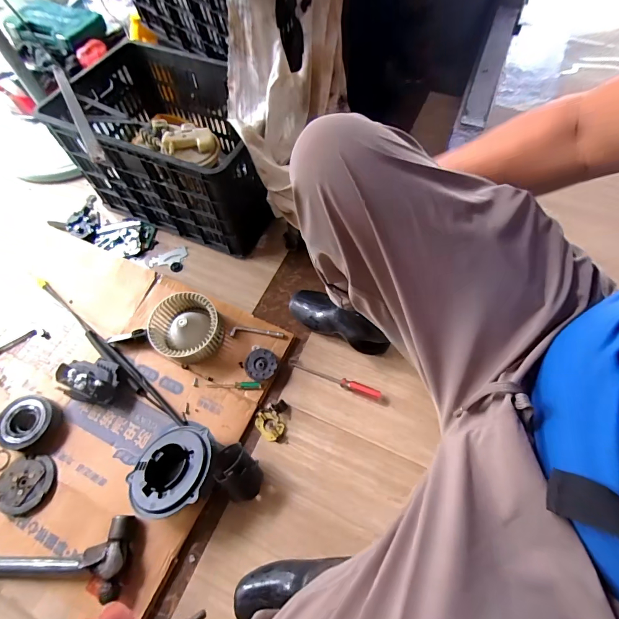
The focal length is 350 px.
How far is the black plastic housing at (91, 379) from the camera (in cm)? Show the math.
Edge pixels: (56, 380), (119, 380)
Actual span parallel to the image plane ≈ 13.4 cm
Apparent span = 119 − 56 = 63 px
Depth = focal length × actual span / apparent span = 350 × 13.4 / 63 = 74.4 cm
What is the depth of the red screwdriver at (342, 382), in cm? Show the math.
Edge pixels: (290, 361), (385, 399)
Actual span parallel to the image plane ≈ 22.2 cm
Apparent span = √((385 − 290)² + (399 − 361)²) = 102 px
Depth = focal length × actual span / apparent span = 350 × 22.2 / 102 = 76.2 cm
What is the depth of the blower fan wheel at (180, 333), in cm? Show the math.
Edge pixels: (146, 328), (223, 328)
Actual span parallel to the image plane ≈ 17.1 cm
Apparent span = 223 − 146 = 77 px
Depth = focal length × actual span / apparent span = 350 × 17.1 / 77 = 77.7 cm
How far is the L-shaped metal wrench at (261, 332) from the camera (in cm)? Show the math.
Edge pixels: (229, 332), (286, 335)
Actual span parallel to the image plane ≈ 12.9 cm
Apparent span = √((286 − 229)² + (335 − 332)²) = 57 px
Depth = focal length × actual span / apparent span = 350 × 12.9 / 57 = 79.2 cm
